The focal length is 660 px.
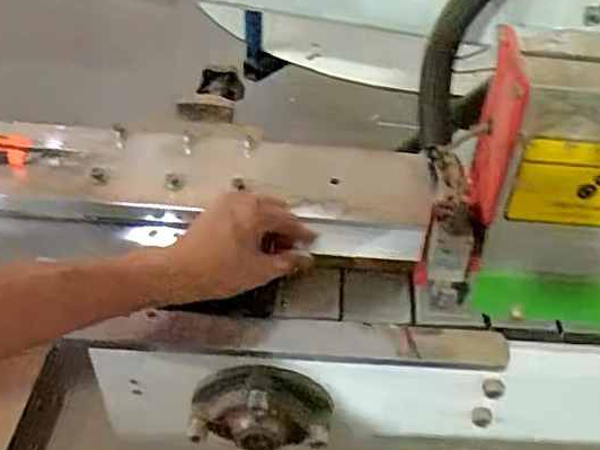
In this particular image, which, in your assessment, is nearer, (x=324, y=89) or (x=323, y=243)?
(x=323, y=243)

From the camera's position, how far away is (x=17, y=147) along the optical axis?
0.653 metres

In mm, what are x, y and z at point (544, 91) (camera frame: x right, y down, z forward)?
(153, -83, 399)

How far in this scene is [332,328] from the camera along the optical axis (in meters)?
0.554

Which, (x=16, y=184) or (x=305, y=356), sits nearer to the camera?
(x=305, y=356)

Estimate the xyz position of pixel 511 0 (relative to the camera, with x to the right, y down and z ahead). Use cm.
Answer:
(18.7, -19.9, 56.5)

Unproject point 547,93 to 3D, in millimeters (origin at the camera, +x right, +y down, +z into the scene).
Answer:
(154, -82, 398)

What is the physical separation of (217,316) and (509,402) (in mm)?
286

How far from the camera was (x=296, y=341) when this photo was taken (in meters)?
0.547

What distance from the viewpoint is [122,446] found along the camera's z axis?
0.667 meters

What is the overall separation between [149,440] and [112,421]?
4.0 centimetres

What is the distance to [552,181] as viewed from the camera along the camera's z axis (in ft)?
1.463

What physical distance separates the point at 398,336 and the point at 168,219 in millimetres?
243

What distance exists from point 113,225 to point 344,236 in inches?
8.65

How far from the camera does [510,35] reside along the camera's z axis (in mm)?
435

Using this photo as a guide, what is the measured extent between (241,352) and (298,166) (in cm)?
20.7

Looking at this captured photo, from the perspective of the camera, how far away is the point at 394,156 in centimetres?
67.6

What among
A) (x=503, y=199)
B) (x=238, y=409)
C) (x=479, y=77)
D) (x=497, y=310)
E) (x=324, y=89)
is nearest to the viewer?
(x=503, y=199)

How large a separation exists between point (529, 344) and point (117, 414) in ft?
1.275

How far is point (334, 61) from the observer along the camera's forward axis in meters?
0.846

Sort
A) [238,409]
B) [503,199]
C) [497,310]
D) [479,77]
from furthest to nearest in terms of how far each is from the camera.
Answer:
1. [479,77]
2. [238,409]
3. [497,310]
4. [503,199]

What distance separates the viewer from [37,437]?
66.6 cm

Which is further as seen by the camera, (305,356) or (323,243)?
(323,243)
